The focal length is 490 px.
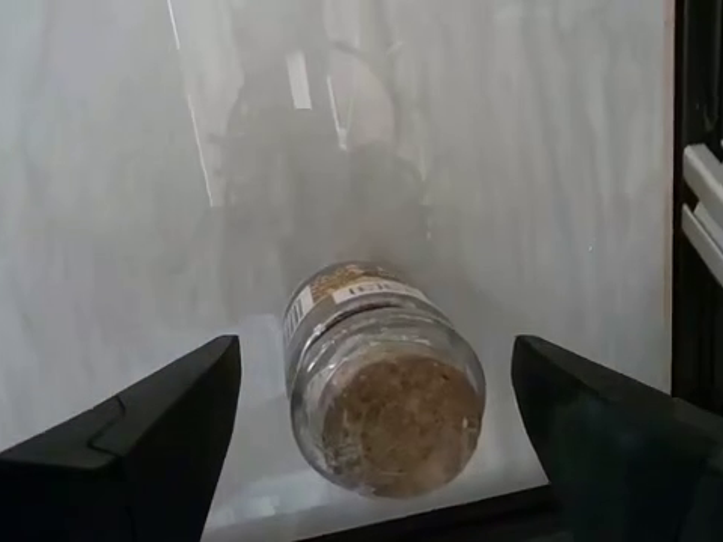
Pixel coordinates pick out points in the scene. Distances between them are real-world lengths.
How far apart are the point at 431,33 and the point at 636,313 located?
112 millimetres

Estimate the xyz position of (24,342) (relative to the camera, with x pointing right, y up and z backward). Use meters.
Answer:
(-0.095, -0.020, -0.132)

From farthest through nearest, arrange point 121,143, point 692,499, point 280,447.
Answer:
point 280,447
point 121,143
point 692,499

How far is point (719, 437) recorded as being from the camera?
0.065 meters

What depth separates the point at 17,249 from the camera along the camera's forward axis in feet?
0.413

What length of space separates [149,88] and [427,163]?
0.254 ft

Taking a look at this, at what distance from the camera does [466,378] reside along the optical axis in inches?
3.47

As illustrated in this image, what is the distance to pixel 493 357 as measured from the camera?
161 millimetres

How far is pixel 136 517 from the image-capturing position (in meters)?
0.059

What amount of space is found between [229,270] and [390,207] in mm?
50

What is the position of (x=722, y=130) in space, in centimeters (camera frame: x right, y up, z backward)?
(11.0, 4.3, -15.4)

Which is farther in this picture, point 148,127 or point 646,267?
point 646,267

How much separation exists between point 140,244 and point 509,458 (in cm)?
13.9

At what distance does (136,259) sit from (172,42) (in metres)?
0.058

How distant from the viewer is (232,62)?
12.6 cm

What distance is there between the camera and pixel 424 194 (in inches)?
5.66

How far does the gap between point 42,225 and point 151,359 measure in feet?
0.154

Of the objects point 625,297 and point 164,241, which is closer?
point 164,241

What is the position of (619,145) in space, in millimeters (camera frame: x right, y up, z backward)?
(78, 38, -152)

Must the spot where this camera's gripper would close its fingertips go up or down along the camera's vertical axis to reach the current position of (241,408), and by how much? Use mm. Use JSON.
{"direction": "down", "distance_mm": 22}

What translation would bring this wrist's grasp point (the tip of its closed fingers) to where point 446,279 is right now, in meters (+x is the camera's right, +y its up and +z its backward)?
(0.021, 0.017, -0.042)

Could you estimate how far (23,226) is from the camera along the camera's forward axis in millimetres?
125

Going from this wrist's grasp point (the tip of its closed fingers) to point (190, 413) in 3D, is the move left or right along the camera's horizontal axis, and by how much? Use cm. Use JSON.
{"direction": "left", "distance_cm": 3.1}

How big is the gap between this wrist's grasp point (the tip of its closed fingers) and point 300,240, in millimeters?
47

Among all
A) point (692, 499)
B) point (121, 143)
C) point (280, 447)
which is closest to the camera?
point (692, 499)

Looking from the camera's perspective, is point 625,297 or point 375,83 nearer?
point 375,83

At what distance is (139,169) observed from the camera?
0.127 meters
